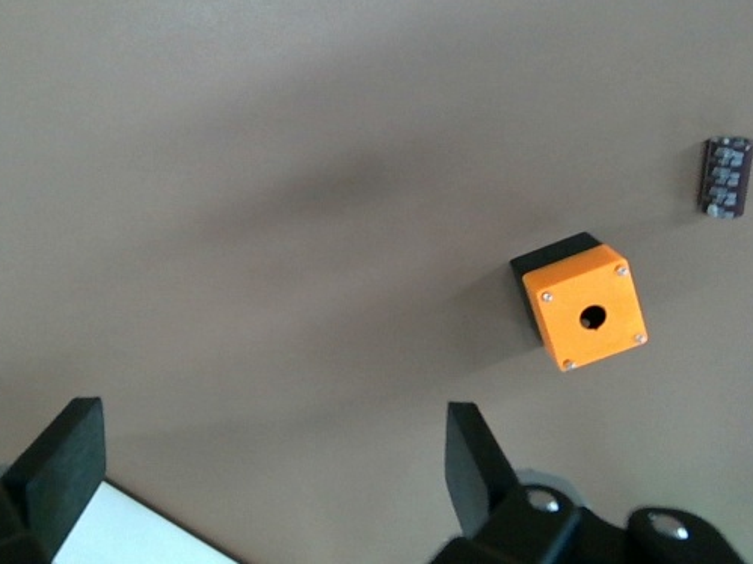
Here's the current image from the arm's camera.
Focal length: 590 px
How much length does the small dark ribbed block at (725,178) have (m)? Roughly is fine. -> 0.06 m
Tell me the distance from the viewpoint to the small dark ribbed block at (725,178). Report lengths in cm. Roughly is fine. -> 46 cm
